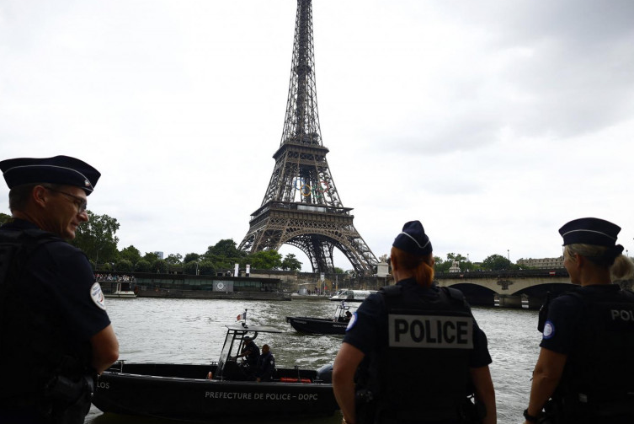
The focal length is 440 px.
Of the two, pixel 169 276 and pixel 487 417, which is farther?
pixel 169 276

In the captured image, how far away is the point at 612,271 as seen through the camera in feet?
10.7

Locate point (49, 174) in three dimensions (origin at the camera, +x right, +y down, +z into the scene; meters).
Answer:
(-1.43, -0.20, 2.25)

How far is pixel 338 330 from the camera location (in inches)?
1021

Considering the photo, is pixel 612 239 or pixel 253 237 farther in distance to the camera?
pixel 253 237

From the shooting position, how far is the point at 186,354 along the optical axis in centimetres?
1781

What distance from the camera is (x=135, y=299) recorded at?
54.2 m

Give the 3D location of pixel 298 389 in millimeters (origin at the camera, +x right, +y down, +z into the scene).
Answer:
(-423, 3864, 9424)

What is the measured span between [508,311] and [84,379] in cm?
6249

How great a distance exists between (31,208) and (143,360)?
15.4m

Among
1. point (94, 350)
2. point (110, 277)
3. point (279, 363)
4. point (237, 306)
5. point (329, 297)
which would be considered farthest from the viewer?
point (329, 297)

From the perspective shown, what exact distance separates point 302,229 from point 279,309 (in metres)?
25.5

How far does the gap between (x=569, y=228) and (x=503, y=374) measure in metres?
15.6

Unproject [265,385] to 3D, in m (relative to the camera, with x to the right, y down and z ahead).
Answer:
(-1.11, 3.71, 9.17)

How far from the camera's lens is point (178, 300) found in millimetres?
58456

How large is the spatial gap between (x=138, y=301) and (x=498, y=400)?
46569mm

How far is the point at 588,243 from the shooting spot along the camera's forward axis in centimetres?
315

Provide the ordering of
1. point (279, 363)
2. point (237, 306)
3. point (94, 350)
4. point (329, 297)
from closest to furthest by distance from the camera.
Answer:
point (94, 350), point (279, 363), point (237, 306), point (329, 297)

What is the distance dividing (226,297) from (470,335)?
64.9m

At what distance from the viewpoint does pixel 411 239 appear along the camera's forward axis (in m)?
2.84

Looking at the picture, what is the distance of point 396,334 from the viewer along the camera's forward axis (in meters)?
2.50

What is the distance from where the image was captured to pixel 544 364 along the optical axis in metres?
2.86

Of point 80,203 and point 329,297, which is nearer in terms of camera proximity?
point 80,203
